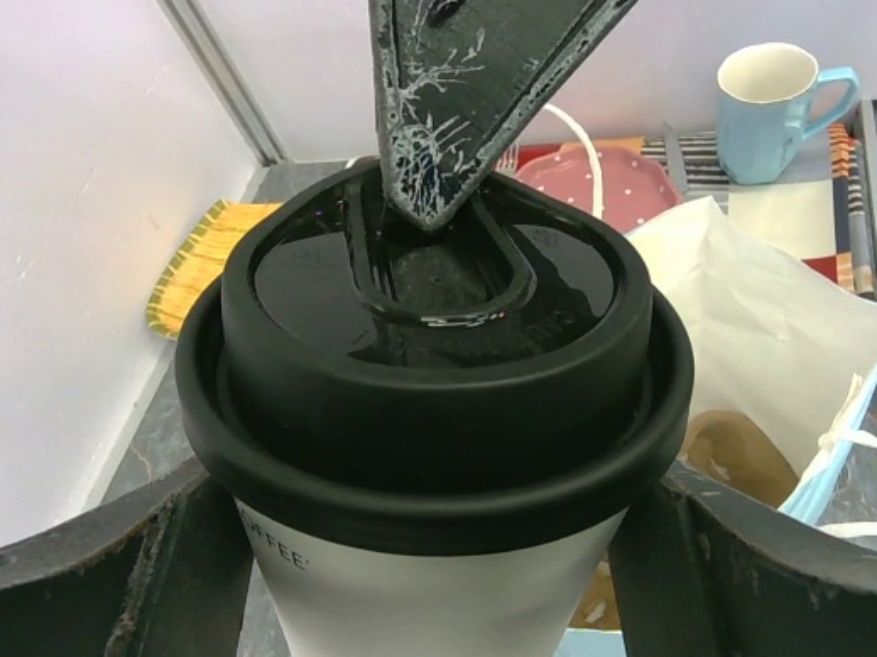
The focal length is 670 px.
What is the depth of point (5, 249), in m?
0.60
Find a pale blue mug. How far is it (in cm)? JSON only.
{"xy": [768, 81], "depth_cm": 61.5}
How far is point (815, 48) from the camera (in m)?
0.65
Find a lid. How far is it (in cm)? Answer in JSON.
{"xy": [468, 357], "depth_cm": 9.3}
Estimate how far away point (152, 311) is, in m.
0.76
